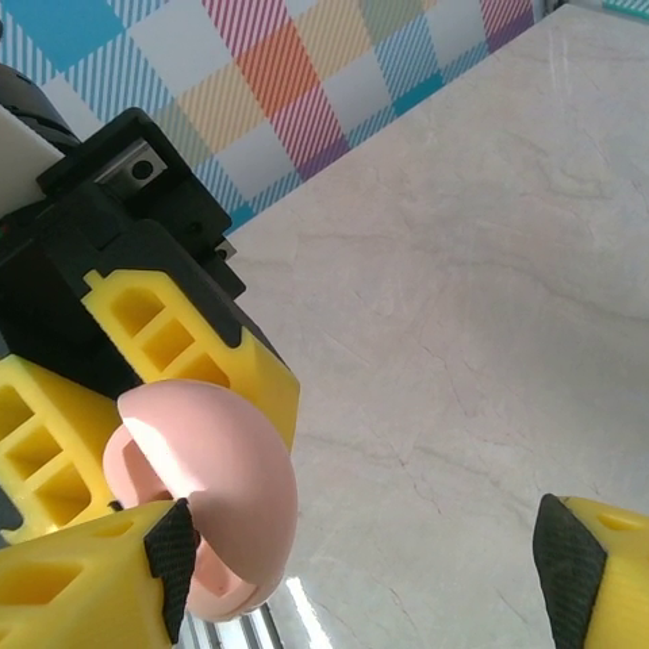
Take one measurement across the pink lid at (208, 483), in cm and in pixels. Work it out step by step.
Actual size ≈ 4.8 cm
Edges: (145, 385), (275, 587)
Size in pixels = √((275 − 145)² + (587 − 385)²) = 240 px
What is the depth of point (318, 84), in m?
0.718
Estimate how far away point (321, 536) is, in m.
0.432
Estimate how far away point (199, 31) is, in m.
0.612
